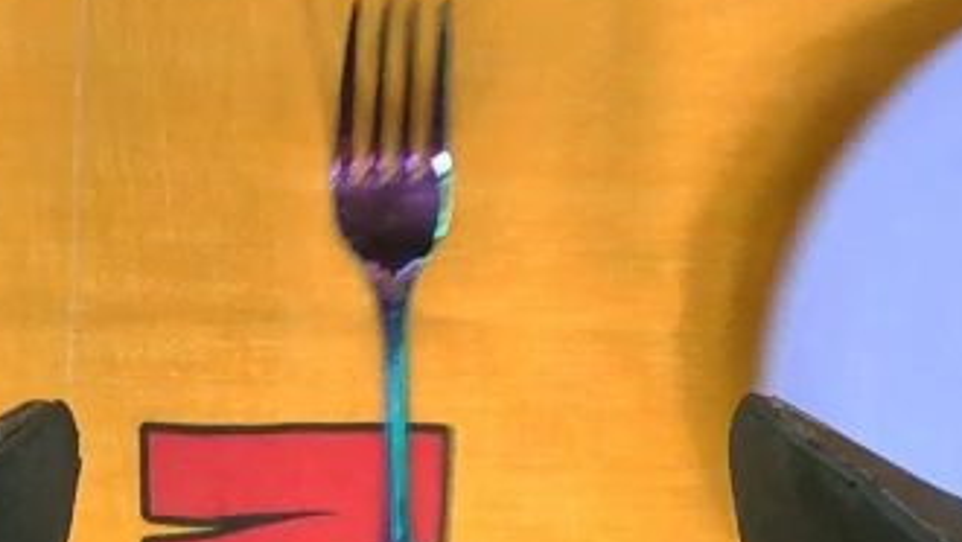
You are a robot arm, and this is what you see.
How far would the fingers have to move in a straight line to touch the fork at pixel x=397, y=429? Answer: About 126 mm.
